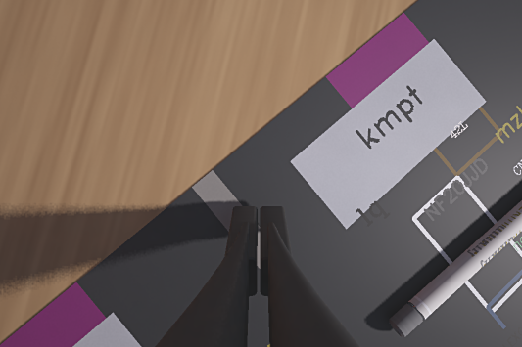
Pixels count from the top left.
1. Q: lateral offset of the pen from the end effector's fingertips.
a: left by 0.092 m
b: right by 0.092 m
b
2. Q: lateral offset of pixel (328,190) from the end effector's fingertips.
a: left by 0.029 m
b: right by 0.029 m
b
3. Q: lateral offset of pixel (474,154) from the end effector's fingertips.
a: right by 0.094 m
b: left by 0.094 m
a
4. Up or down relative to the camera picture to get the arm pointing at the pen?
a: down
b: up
a
